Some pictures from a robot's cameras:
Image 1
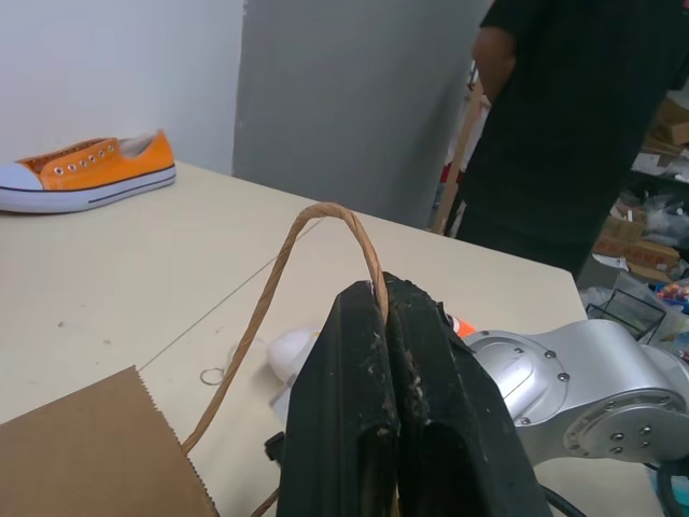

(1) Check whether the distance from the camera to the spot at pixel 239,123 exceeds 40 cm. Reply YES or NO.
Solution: YES
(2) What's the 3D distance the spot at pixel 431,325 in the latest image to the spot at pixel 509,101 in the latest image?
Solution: About 93.3 cm
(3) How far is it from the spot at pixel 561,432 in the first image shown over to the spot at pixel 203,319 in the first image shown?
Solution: About 30.2 cm
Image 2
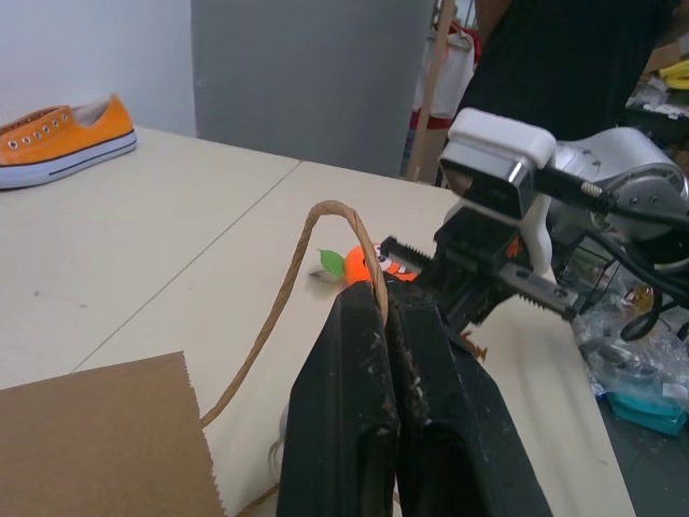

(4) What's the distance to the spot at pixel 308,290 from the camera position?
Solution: About 41.4 cm
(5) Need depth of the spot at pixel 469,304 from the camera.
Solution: About 21.6 cm
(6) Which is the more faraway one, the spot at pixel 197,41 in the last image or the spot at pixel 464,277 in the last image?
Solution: The spot at pixel 197,41 in the last image
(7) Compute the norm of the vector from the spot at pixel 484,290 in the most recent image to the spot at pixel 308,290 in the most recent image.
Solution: About 22.5 cm
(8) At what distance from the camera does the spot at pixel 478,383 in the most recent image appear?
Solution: About 6.5 cm
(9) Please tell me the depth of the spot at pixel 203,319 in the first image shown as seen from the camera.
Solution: About 39.2 cm
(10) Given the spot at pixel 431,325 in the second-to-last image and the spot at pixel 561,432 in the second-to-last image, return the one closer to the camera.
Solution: The spot at pixel 431,325 in the second-to-last image
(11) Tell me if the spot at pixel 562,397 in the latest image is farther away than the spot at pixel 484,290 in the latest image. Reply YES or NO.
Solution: YES
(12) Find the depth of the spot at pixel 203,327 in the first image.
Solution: About 38.1 cm
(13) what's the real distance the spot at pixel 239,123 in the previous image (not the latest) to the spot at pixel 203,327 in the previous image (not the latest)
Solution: About 77.2 cm
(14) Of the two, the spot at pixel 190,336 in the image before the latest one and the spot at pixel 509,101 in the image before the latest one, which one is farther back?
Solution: The spot at pixel 509,101 in the image before the latest one
